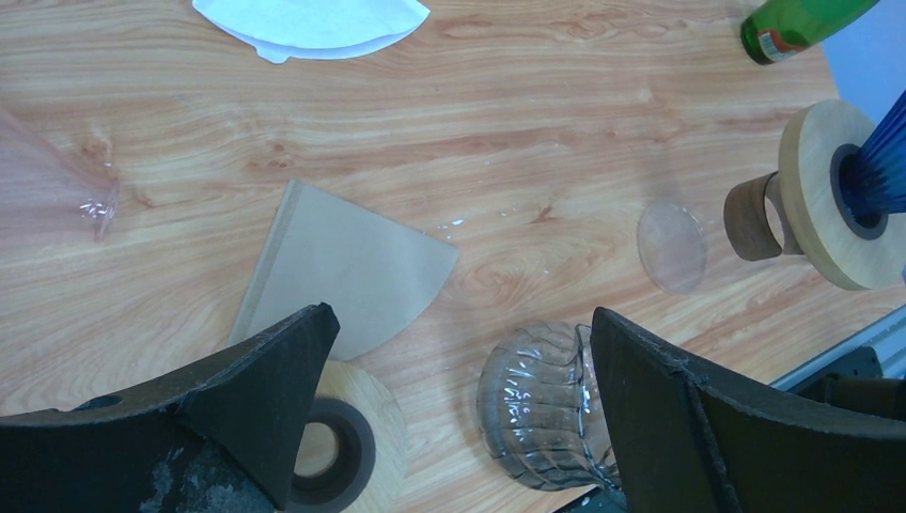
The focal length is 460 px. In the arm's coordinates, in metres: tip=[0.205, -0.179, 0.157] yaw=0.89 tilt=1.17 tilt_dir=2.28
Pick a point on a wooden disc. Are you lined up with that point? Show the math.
Wooden disc: at (860, 264)
Going straight down, the gripper lands at: (361, 342)
Error right in the image ≈ 0.257 m
Error up in the image ≈ 0.045 m
Image right, in the arm's axes = (cos(yaw), sin(yaw)) = (cos(0.89), sin(0.89)) = (0.629, 0.777)
Image up, in the arm's axes = (-sin(yaw), cos(yaw)) = (-0.777, 0.629)
Move = error right * image right + error up * image up = 0.257 * (0.629, 0.777) + 0.045 * (-0.777, 0.629) = (0.127, 0.228) m
New position = tip + move = (0.205, -0.179) + (0.127, 0.228) = (0.332, 0.049) m
Length of the move = sqrt(0.127^2 + 0.228^2) = 0.261 m
Lined up (within 0.02 m)? 0.261 >= 0.02, so no
